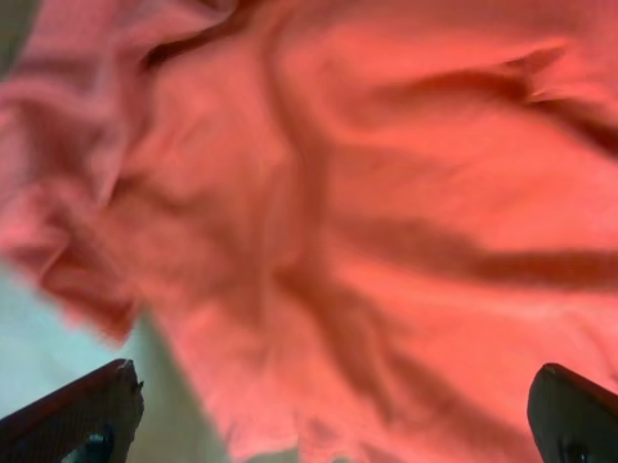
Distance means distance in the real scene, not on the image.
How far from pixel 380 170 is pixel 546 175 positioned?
0.094 m

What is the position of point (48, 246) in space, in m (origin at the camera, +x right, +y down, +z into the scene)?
(-0.181, 0.010, 0.301)

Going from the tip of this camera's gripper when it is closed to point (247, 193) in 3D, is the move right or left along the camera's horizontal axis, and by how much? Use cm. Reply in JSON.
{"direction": "left", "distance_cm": 4.7}

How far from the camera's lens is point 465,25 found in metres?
0.215

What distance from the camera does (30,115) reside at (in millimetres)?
292

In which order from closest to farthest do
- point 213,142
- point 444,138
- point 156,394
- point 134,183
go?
point 444,138 → point 213,142 → point 134,183 → point 156,394

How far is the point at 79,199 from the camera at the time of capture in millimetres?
307

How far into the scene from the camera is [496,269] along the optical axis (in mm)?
250

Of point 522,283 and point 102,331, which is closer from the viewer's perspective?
point 522,283

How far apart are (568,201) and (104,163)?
12.10 inches

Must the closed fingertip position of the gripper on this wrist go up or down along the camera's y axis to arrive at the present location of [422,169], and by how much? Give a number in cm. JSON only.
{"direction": "up", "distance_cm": 7.2}

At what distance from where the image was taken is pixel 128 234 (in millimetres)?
316

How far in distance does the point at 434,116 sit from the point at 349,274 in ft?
0.381

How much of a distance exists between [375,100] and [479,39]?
0.209 feet

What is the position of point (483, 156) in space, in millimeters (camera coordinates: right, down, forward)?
(100, -43, 233)

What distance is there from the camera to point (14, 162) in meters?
0.294

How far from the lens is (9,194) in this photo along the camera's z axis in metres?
0.295

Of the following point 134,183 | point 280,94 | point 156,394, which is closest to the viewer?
point 280,94

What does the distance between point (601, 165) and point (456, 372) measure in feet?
0.521

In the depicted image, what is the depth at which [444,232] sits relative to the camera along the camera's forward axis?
25.4 centimetres

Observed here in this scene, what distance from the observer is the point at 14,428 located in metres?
0.065

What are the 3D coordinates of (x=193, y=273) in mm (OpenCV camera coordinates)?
(-84, 31, 312)

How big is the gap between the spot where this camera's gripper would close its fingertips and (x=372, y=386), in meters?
0.225

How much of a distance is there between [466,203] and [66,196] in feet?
0.887

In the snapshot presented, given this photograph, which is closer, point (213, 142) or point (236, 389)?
point (213, 142)

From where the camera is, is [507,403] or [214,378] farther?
[214,378]

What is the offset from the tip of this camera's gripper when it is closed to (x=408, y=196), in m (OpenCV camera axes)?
(0.056, -0.056, 0.159)
